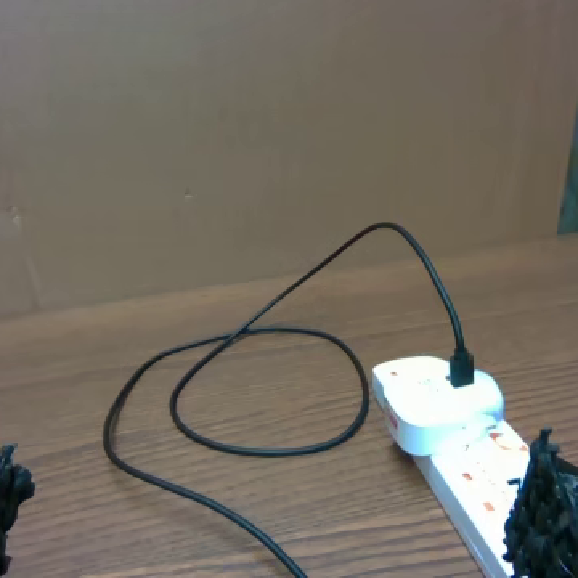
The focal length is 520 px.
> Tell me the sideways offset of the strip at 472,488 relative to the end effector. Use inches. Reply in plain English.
The sideways correction needed to align the end effector with the strip at 472,488 is 4.4 inches to the right.
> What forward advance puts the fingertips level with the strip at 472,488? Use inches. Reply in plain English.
The fingertips would come level with the strip at 472,488 after a forward move of 5.7 inches.
